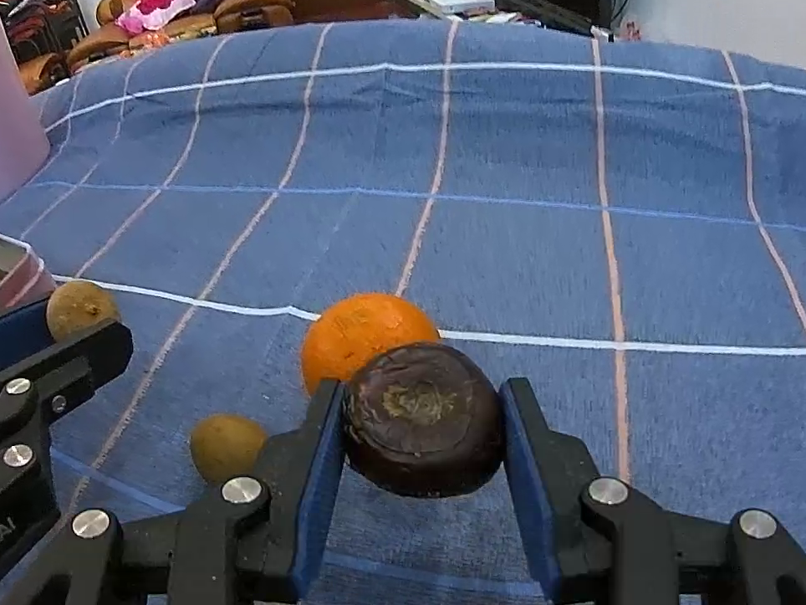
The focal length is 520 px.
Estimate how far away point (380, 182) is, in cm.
27.9
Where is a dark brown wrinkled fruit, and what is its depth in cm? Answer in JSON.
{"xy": [424, 433], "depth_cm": 10.4}
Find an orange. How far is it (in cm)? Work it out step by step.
Location: (359, 326)
Endpoints: (301, 359), (417, 307)
Span in pixels = √((417 − 301)² + (359 − 307)²) = 127 px
Physical span ≈ 4.0 cm
Distance = focal length × physical span ÷ span in pixels = 520 × 4.0 ÷ 127 = 16.4 cm
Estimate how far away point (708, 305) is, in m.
0.191
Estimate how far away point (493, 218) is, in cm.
24.8
